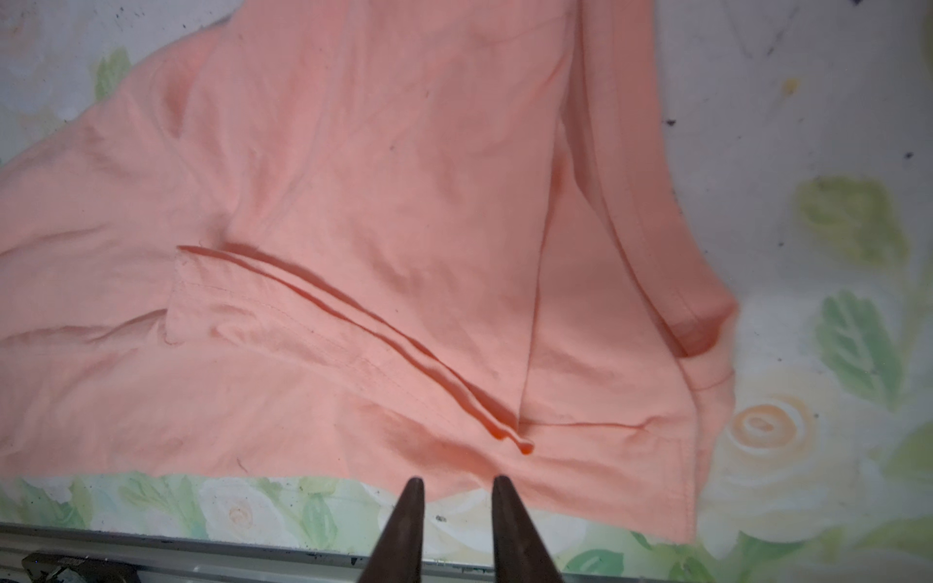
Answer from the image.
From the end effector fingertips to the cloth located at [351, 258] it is 0.113m.
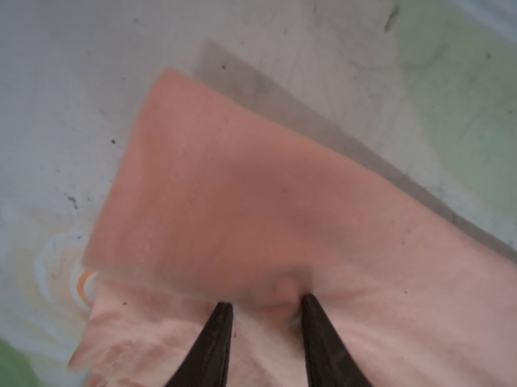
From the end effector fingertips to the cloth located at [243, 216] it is 0.042m.
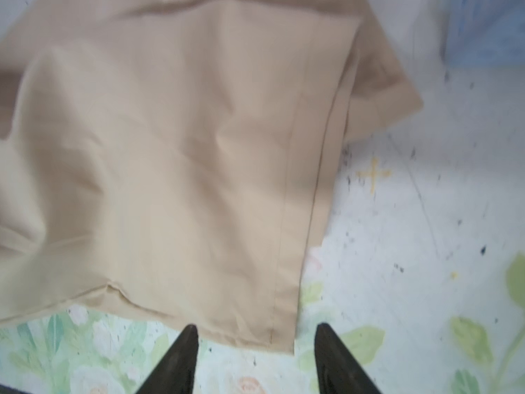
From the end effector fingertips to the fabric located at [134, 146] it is 0.145m.
